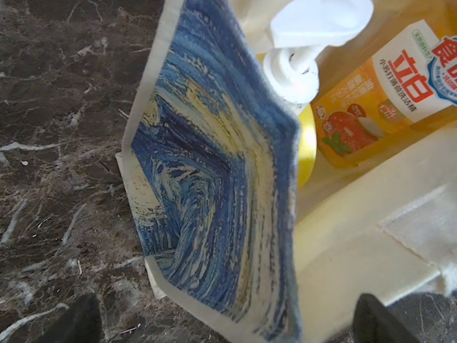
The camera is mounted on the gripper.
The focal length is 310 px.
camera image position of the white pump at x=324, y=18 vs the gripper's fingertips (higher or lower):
higher
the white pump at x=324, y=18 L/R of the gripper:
right
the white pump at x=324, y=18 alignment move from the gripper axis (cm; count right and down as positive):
[4, -7]
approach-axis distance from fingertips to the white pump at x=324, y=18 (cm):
7
